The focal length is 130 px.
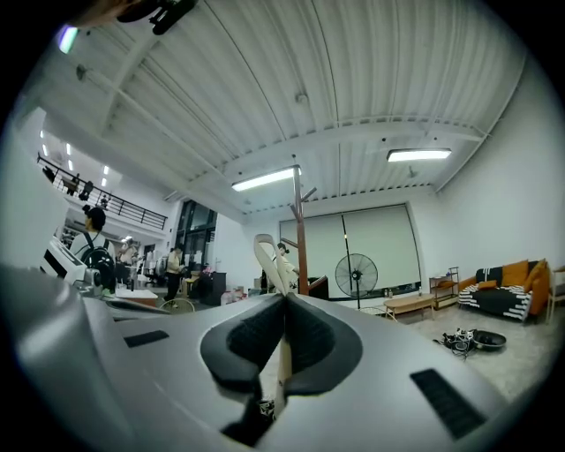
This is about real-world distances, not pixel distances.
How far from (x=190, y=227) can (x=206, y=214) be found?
4.339 feet

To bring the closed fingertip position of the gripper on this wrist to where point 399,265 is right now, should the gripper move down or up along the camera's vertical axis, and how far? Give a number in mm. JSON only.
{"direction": "down", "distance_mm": 1799}

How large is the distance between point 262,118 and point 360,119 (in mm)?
2655

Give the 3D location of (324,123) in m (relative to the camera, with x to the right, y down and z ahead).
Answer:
(1.138, -2.730, 3.009)

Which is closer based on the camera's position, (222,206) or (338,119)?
(338,119)

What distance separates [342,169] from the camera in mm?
4671

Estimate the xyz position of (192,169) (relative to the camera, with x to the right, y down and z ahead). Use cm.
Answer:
(-331.8, -200.7, 418.1)

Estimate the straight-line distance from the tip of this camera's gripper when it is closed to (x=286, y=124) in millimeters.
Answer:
4003

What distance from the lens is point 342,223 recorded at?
631.0 cm

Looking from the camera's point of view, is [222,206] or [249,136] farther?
[222,206]

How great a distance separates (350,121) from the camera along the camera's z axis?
2.896m

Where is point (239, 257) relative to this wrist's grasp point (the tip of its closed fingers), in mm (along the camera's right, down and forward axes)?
(-2462, 1866, 7347)

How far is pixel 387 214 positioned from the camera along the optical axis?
18.013ft

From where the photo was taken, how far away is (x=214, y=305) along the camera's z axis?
5835 millimetres

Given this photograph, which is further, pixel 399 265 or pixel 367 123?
pixel 399 265

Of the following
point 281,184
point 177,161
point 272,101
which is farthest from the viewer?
point 281,184

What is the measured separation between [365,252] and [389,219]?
1990 millimetres

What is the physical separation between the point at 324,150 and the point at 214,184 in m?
4.438

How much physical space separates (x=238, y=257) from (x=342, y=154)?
23.492 ft

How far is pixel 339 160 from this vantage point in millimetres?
4218

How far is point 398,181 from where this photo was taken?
16.256ft

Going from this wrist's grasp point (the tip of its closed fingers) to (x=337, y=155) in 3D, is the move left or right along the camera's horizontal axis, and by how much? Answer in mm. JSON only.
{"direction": "right", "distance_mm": 1884}

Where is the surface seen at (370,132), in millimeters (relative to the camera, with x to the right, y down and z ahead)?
(2395, -2490, 2821)

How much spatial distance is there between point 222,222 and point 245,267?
3090 millimetres

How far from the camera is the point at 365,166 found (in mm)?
4391

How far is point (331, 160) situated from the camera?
425.7cm

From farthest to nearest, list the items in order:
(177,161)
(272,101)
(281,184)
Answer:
1. (281,184)
2. (177,161)
3. (272,101)
